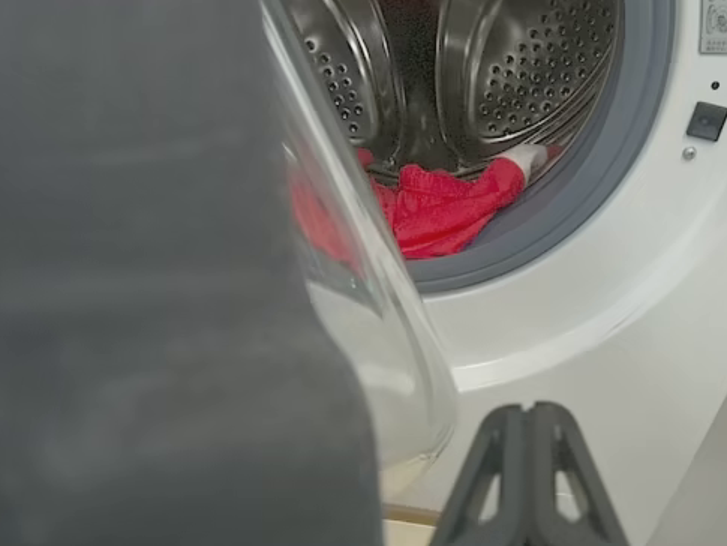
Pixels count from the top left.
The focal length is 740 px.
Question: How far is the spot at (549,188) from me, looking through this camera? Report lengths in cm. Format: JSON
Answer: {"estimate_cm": 48.5}

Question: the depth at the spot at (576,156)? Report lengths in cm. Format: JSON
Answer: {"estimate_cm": 47.4}

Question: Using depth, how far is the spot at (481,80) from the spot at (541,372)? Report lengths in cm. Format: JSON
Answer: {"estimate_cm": 38.7}

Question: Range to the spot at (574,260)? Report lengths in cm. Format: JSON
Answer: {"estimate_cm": 49.0}

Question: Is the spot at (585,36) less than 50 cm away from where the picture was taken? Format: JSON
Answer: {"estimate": false}

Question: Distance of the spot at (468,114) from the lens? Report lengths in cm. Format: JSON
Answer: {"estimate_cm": 81.3}

